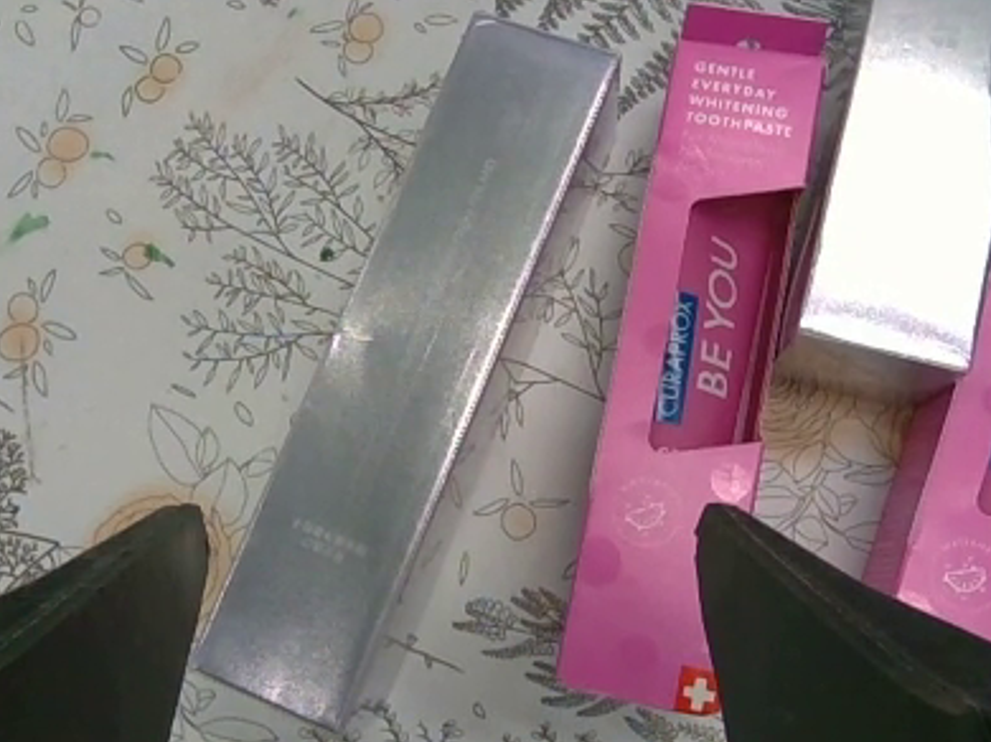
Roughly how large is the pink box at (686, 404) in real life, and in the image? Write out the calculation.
Physical size ≈ 17.1 cm
Opposite edges: (635, 698), (756, 13)
Apparent size = √((756 - 635)² + (698 - 13)²) = 696 px
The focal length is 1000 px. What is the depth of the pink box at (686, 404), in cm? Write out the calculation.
Depth = focal length × physical size / apparent size = 1000 × 17.1 / 696 = 24.6 cm
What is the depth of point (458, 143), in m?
0.233
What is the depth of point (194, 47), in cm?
29.6
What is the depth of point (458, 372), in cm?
22.3
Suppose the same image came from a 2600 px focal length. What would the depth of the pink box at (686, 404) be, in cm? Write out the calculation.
Depth = focal length × physical size / apparent size = 2600 × 17.1 / 696 = 63.9 cm
